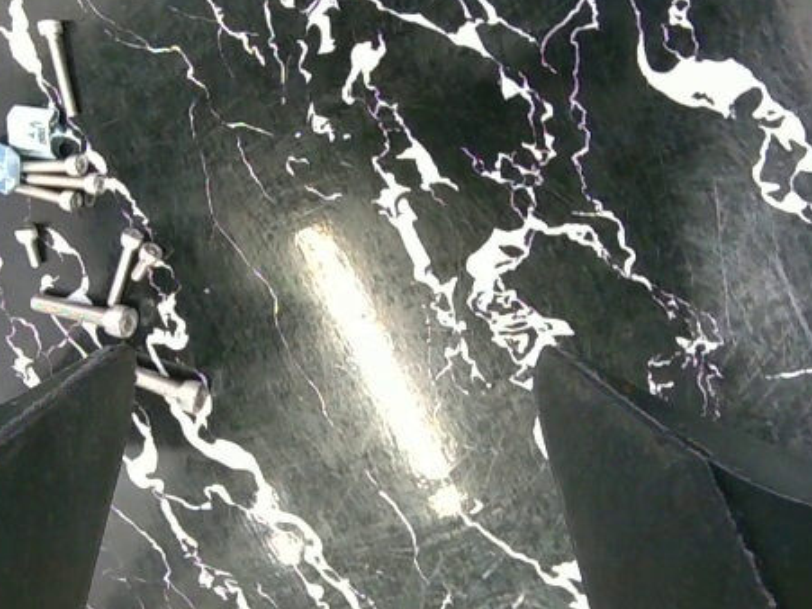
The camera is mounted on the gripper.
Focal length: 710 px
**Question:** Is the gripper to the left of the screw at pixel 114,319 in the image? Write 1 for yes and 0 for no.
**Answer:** 0

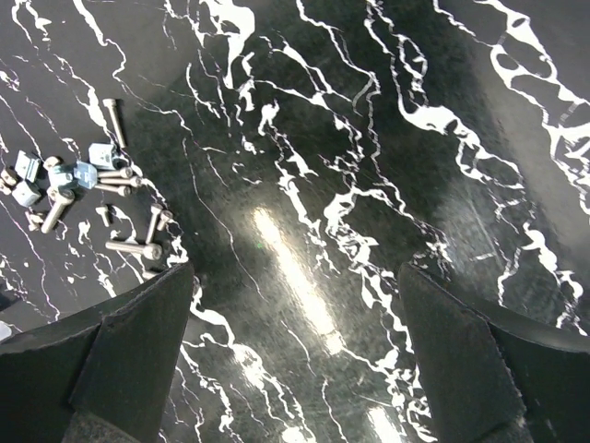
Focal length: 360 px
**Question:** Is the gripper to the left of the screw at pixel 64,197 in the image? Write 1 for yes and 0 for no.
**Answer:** 0

